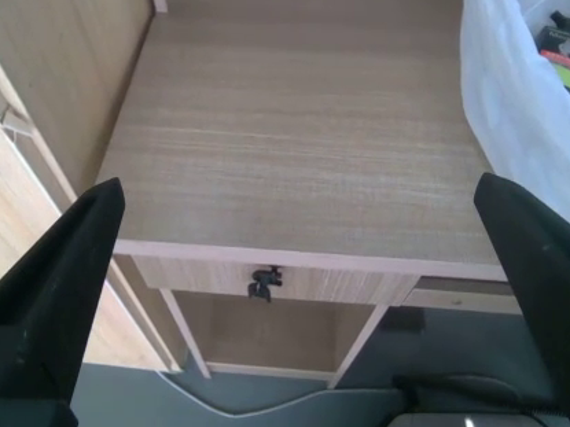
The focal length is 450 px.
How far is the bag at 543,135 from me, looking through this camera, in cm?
37.4 cm
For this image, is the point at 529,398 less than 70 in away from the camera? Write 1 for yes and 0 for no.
1
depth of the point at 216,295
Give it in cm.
98.4 cm
